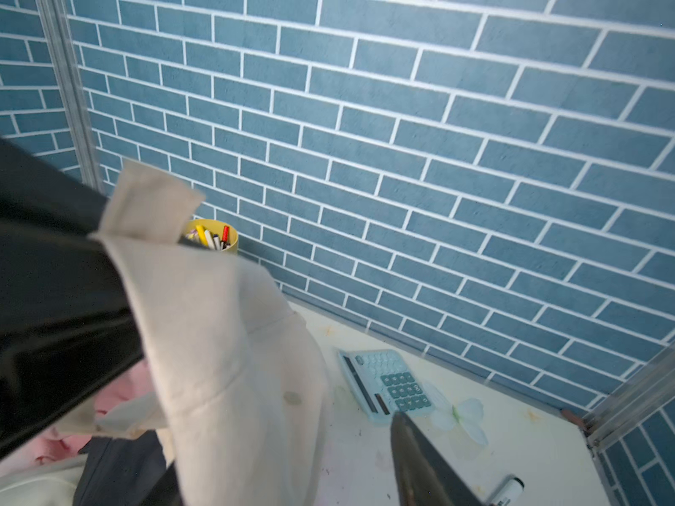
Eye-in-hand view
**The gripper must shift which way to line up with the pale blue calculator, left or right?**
From the hand's current position, the pale blue calculator is to the right.

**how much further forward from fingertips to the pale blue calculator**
The gripper's remaining advance to be level with the pale blue calculator is 0.281 m.

